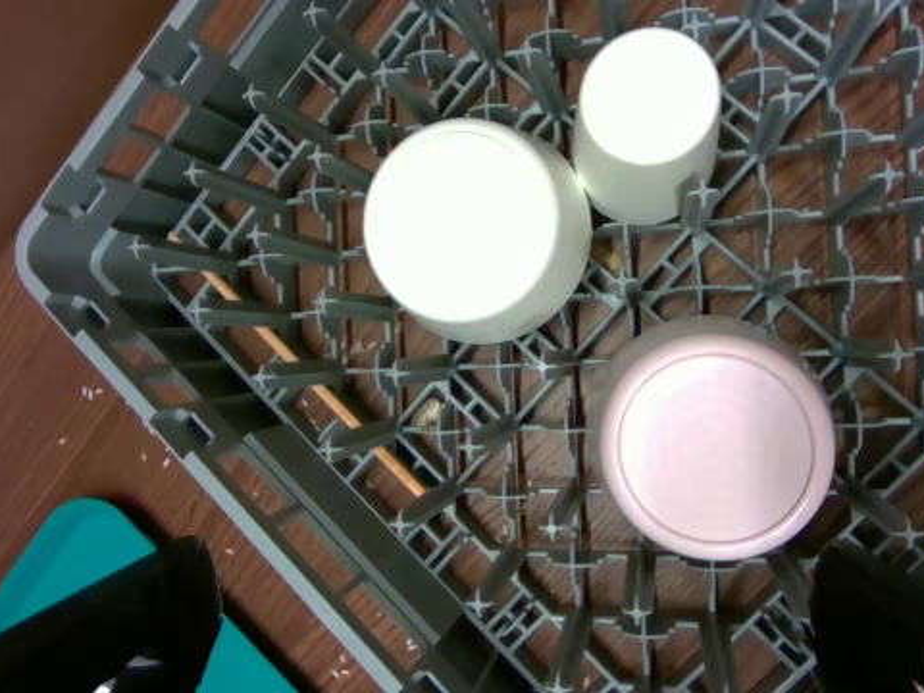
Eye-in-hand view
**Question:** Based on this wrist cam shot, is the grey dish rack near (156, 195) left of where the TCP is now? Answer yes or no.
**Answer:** Yes.

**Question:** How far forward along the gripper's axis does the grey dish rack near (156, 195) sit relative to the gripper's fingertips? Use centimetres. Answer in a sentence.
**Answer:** Along the gripper's pointing direction, the grey dish rack near (156, 195) lies ahead of the fingertips by 33.0 centimetres.

